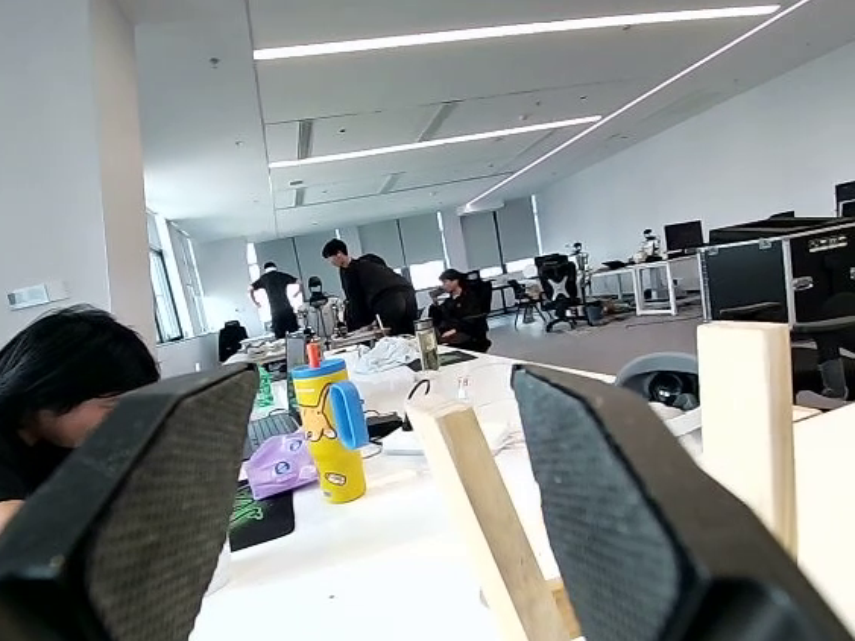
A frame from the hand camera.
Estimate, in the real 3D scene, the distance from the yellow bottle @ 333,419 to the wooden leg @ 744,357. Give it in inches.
20.0 in
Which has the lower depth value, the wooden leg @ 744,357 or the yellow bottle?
The wooden leg
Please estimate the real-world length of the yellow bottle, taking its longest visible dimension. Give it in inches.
8.2 in
